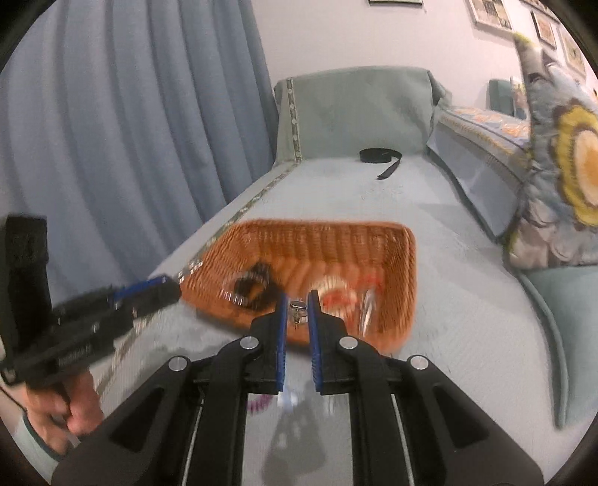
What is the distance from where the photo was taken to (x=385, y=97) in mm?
838

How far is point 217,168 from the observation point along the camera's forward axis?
80.8cm

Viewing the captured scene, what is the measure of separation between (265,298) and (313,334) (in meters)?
0.19

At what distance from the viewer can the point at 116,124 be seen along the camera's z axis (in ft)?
1.25

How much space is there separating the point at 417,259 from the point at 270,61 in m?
1.30

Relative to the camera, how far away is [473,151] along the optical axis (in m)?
0.45

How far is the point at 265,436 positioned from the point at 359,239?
277 millimetres

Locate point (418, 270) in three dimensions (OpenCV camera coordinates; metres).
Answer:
(0.180, 0.041, 0.310)

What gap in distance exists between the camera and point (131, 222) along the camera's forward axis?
18.91 inches

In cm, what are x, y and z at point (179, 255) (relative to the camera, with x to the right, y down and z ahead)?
(-29.0, 3.0, 51.0)

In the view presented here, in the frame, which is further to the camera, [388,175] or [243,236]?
[388,175]

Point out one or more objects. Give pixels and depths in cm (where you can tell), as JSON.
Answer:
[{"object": "blue curtain", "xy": [131, 131], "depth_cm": 46.7}, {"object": "small silver ring", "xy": [298, 305]}]

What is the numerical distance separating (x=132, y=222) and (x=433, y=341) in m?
0.66

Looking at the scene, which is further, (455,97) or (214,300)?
(455,97)

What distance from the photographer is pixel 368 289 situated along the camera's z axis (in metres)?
0.28

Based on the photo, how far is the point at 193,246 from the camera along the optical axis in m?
0.52

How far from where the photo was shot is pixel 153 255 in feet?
1.80

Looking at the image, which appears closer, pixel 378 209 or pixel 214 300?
pixel 214 300
